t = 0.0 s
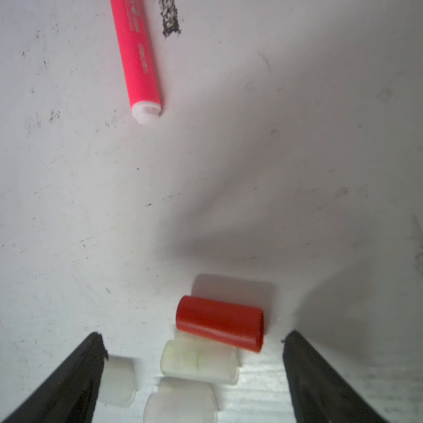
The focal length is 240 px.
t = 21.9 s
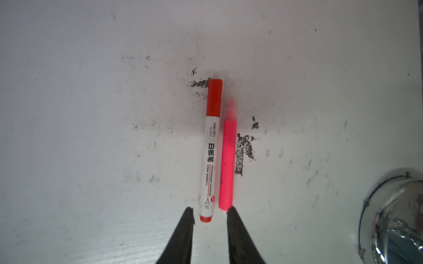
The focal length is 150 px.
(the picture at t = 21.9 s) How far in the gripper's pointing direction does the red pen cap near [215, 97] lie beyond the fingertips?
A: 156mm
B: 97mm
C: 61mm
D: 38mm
B

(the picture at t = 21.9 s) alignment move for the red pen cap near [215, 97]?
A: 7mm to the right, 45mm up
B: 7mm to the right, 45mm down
A

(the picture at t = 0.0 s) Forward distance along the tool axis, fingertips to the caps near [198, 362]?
14mm

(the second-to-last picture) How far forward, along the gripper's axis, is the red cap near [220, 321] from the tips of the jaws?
10mm

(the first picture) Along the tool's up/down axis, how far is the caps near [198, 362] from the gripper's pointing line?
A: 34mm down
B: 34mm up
A

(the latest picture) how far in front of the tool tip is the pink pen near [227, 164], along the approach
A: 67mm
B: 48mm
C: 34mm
A

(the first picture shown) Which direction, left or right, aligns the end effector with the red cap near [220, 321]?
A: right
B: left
A

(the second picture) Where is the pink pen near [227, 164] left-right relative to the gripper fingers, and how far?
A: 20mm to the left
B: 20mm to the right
B

